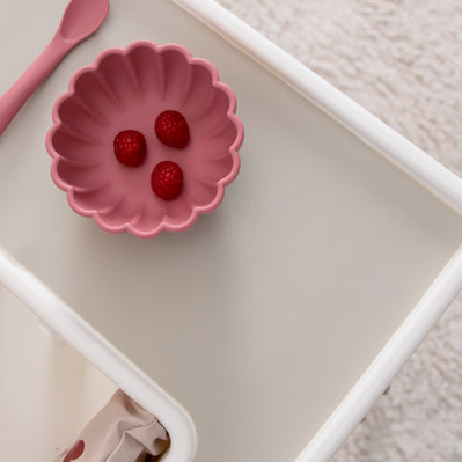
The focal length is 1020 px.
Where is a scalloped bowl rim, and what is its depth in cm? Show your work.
Location: (163, 220)
Opposite edges: (85, 215), (212, 65)
Apparent size = √((212 − 85)² + (215 − 65)²) = 197 px
Physical size ≈ 13.1 cm
Distance from the camera = focal length × physical size / apparent size = 1020 × 13.1 / 197 = 67.8 cm
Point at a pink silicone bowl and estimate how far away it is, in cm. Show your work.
Location: (139, 108)
Opposite edges: (70, 200), (215, 75)
Apparent size = √((215 − 70)² + (200 − 75)²) = 191 px
Physical size ≈ 13.4 cm
Distance from the camera = focal length × physical size / apparent size = 1020 × 13.4 / 191 = 71.6 cm
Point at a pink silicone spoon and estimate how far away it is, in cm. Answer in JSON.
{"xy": [41, 67], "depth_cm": 73.1}
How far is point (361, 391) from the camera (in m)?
0.679
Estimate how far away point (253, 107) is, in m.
0.717
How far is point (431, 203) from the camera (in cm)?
69.7
